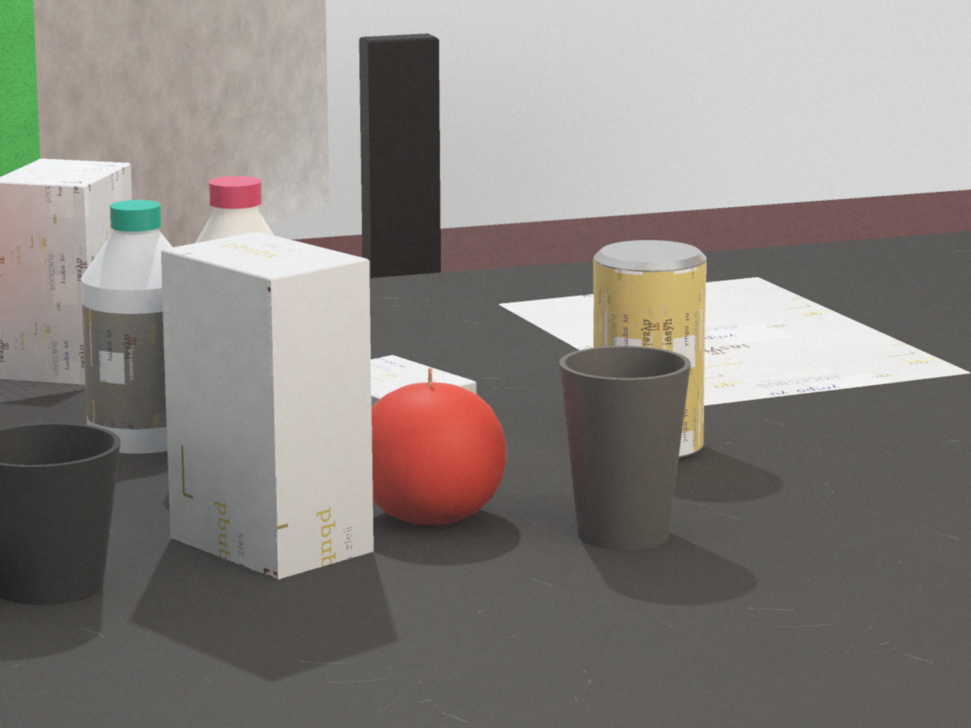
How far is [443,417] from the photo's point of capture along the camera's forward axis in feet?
5.08

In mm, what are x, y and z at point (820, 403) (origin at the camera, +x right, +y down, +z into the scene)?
(212, 25, 1820)

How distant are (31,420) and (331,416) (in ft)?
1.16

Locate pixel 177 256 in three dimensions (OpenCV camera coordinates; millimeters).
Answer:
(-161, -57, 1511)

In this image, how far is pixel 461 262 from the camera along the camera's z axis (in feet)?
21.07

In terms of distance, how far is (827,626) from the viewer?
142.8cm

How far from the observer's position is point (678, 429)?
1536 millimetres

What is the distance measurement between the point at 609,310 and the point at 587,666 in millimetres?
348

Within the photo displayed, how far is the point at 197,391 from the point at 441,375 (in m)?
0.29

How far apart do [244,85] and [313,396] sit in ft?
17.11

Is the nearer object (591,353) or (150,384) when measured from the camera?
(591,353)

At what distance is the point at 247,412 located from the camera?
1.49 m

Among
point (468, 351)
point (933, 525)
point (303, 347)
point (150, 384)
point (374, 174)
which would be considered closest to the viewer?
point (303, 347)

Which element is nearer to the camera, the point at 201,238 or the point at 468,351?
the point at 201,238

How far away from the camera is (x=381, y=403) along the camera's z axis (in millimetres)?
1571

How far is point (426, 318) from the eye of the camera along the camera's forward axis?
2036 millimetres

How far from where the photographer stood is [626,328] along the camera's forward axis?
1671 millimetres
